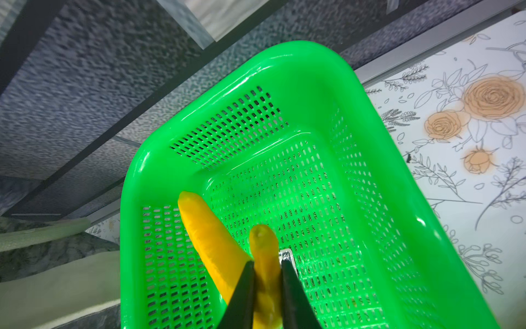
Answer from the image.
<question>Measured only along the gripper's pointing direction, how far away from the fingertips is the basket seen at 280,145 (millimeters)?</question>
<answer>164mm.</answer>
